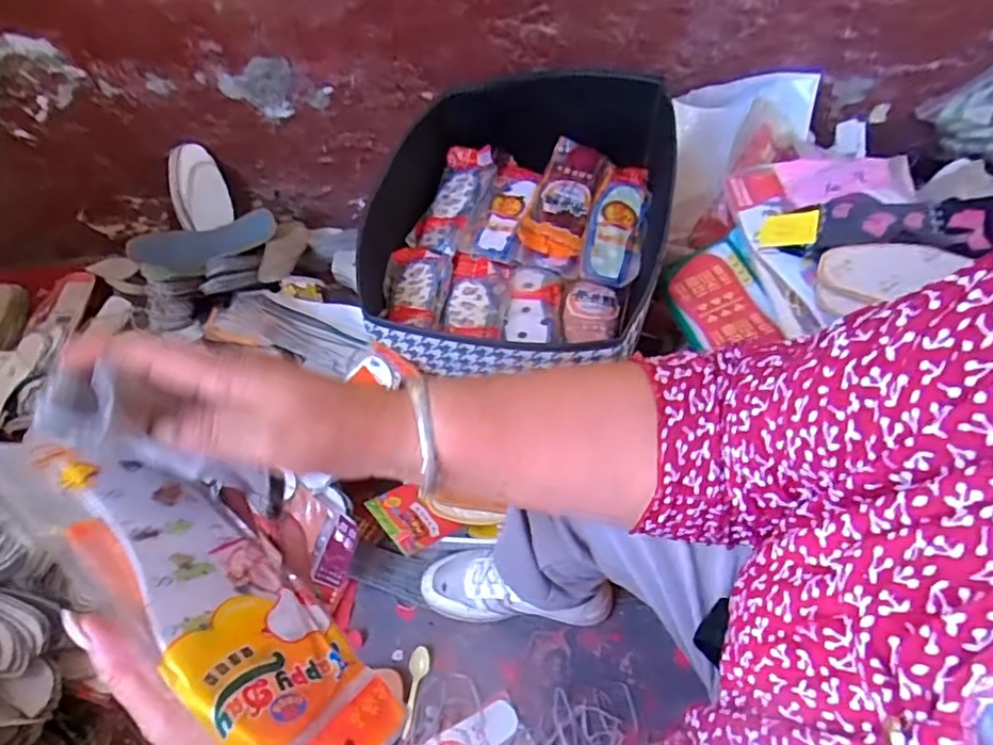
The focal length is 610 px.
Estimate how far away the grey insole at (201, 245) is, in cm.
104.1
